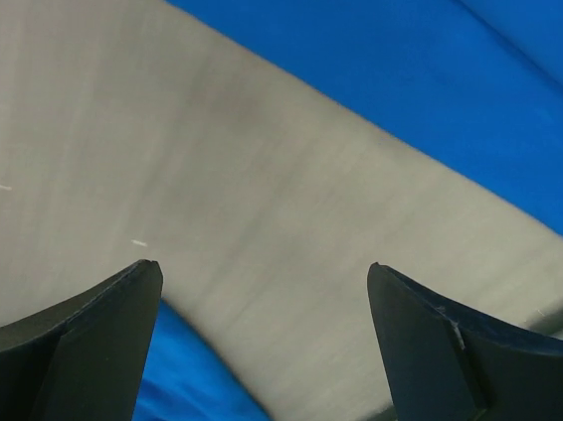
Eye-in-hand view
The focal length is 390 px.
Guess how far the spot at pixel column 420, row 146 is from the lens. 0.190m
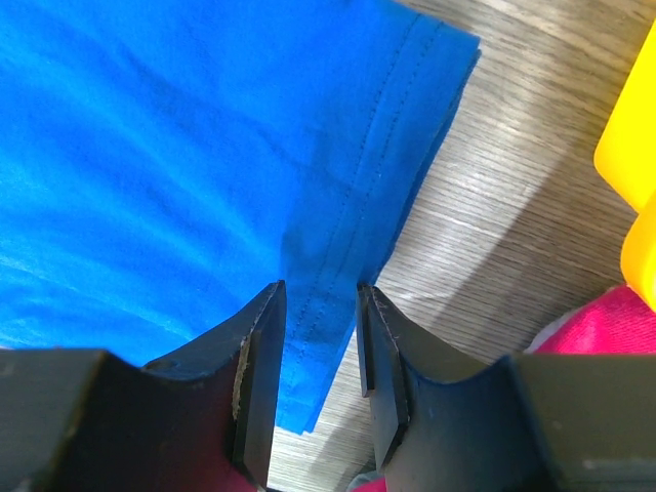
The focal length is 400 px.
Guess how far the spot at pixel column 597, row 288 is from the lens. 0.158m
